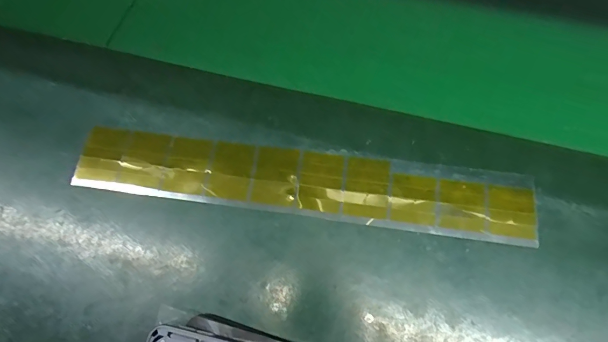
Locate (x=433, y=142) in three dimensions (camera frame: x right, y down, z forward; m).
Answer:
(0.094, -0.021, 0.249)

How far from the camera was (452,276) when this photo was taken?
21.8 cm

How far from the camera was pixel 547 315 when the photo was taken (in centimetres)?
20.9

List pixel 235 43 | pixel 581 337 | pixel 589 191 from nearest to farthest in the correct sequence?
1. pixel 581 337
2. pixel 589 191
3. pixel 235 43

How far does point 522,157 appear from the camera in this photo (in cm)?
24.1

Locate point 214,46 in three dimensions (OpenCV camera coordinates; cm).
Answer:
(-26.5, -37.1, 102.5)

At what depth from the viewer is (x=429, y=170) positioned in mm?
242

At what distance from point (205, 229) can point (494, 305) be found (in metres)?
0.190

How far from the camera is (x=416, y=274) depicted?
21.9 cm

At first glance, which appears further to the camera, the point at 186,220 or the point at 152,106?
the point at 152,106

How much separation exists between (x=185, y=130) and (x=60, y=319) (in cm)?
14.6

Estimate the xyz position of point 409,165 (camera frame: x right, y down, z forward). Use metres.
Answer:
(0.075, -0.004, 0.244)

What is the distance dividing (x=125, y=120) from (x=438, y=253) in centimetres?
23.8

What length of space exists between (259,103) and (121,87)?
0.108 meters

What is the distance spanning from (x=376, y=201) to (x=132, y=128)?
0.614ft

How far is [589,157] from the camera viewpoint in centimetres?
23.9

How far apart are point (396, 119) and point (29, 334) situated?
11.11 inches

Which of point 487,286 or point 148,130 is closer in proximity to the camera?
point 487,286

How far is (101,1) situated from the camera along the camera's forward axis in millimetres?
503

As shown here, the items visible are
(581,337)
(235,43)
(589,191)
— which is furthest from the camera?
(235,43)

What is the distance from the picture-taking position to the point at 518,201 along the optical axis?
0.760 feet

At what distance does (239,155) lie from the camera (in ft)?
0.809

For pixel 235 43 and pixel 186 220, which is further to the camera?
pixel 235 43
